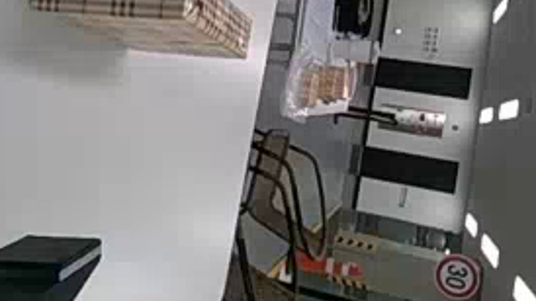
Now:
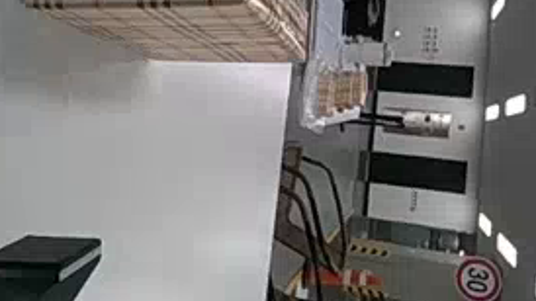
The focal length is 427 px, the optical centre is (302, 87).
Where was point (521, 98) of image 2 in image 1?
[514, 103]
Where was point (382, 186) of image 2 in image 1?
[373, 181]
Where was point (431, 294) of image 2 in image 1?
[412, 288]
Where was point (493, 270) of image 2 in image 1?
[473, 268]
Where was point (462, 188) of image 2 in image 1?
[452, 188]
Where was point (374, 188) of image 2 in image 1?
[365, 182]
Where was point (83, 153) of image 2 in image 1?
[69, 118]
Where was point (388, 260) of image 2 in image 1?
[373, 254]
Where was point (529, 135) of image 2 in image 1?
[519, 140]
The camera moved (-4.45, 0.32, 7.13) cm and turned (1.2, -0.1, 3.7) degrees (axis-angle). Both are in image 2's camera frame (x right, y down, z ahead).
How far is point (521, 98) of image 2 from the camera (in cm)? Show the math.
Match in image 1: (514, 103)
Lens distortion: small
Corrected for the turn = (514, 103) rotated by (-1.2, 0.1, -3.7) degrees = (516, 98)
Disparity in x = 516 - 521 = -5 px, too small to triangulate
Depth ~ 704.0 cm
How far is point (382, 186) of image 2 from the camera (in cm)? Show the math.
Match in image 1: (373, 181)
Lens distortion: small
Corrected for the turn = (373, 181) rotated by (-1.2, 0.1, -3.7) degrees = (380, 186)
Disparity in x = 380 - 382 = -2 px, too small to triangulate
Depth ~ 1077.1 cm
